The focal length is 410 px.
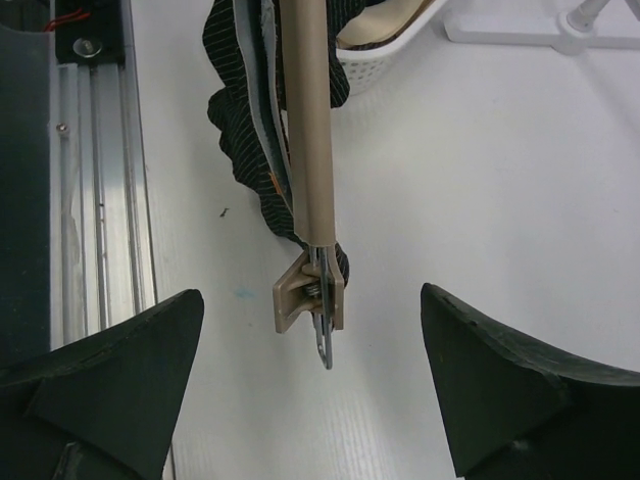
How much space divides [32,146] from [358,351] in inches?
15.14

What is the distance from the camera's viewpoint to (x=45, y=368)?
0.080 metres

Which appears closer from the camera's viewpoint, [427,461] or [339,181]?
[427,461]

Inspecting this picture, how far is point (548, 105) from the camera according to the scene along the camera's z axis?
0.496 metres

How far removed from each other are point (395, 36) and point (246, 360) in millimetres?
367

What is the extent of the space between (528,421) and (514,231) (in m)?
0.399

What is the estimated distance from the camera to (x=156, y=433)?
0.105 metres

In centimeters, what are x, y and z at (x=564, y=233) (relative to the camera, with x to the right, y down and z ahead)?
(26.6, -0.7, 43.1)

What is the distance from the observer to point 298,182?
0.486 feet

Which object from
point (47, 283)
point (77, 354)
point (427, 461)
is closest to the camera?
point (77, 354)

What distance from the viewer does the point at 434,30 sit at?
525 mm

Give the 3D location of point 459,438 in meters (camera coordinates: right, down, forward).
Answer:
(0.037, 0.052, 0.104)

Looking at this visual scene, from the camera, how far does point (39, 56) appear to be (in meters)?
0.450

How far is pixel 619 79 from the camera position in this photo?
52.6cm

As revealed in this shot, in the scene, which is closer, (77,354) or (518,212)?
(77,354)

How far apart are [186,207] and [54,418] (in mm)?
352

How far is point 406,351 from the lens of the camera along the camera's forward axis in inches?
14.54

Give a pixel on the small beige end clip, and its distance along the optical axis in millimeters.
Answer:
[307, 298], 159 millimeters
